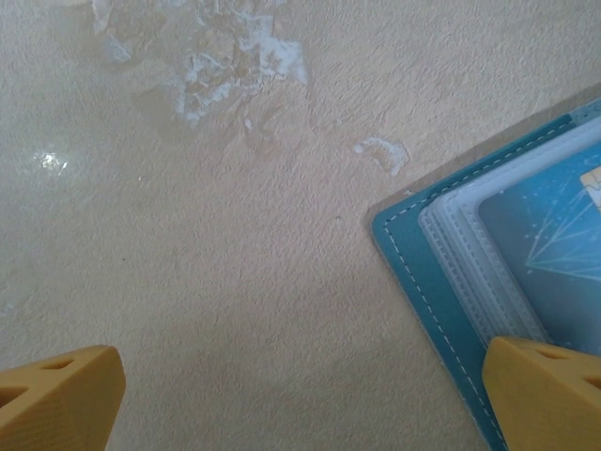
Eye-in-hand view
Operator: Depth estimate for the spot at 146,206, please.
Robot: It's roughly 11.2 cm from the lens.
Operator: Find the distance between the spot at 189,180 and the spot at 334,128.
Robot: Somewhere around 4.6 cm.
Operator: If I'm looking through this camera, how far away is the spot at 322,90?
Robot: Around 10.8 cm.
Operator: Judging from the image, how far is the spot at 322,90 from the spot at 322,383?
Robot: Close to 8.4 cm.
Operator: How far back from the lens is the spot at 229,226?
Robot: I'd estimate 10.8 cm.
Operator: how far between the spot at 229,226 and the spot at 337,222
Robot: ~3.2 cm
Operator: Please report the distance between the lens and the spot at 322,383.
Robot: The spot at 322,383 sits about 10.1 cm away.
